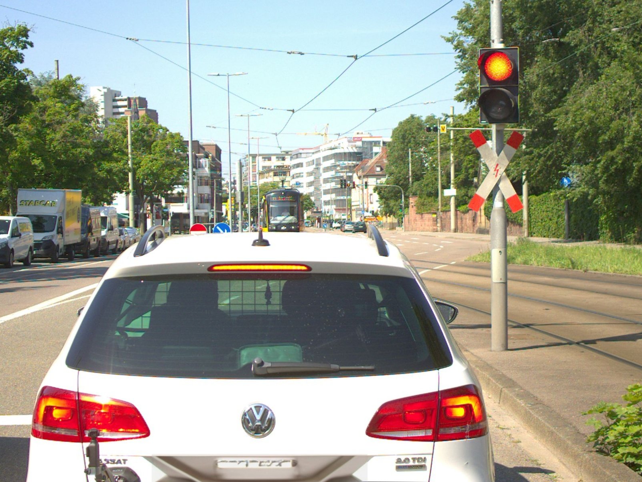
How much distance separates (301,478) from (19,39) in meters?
53.3

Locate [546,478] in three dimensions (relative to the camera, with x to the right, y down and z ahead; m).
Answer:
(1.31, 1.36, 7.97)

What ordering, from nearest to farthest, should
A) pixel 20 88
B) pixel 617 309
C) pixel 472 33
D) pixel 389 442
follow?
pixel 389 442, pixel 617 309, pixel 20 88, pixel 472 33

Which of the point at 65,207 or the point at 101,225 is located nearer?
the point at 65,207

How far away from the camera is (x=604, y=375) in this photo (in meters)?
11.8

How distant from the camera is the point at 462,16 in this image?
195 feet

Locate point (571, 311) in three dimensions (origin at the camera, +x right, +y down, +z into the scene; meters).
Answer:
(3.56, 1.00, 19.59)

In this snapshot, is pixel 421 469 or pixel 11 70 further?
pixel 11 70

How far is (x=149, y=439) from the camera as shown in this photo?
4.57 metres

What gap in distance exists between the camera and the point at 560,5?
2182 inches

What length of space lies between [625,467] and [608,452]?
354mm

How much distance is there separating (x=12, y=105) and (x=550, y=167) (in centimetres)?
2297

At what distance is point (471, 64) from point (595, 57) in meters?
6.29

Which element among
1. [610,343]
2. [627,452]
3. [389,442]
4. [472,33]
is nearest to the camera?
[389,442]

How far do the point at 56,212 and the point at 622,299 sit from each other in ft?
131

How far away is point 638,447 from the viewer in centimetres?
768

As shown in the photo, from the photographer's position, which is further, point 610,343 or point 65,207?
point 65,207

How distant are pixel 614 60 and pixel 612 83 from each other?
80.1 inches

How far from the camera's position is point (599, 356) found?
1336cm

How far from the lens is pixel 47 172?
64.4 m

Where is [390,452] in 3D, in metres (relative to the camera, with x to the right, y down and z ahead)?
(0.22, 0.68, 4.46)

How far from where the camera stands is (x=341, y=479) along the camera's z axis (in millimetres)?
4399

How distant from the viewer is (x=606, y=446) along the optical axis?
785 cm
